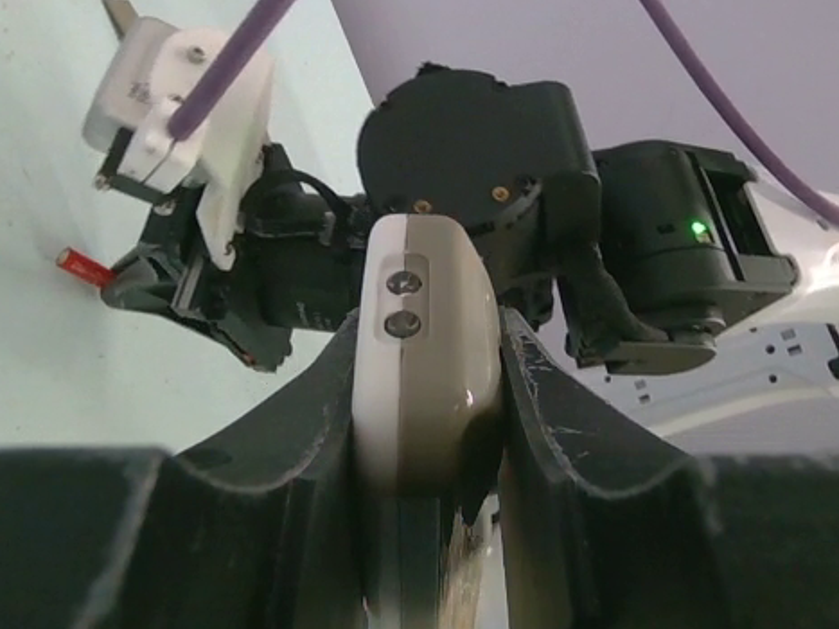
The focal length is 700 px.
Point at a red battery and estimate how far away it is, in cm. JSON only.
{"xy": [70, 261], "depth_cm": 32.9}
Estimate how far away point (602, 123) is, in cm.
80.2
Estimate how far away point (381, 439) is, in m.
0.088
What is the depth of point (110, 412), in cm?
32.9
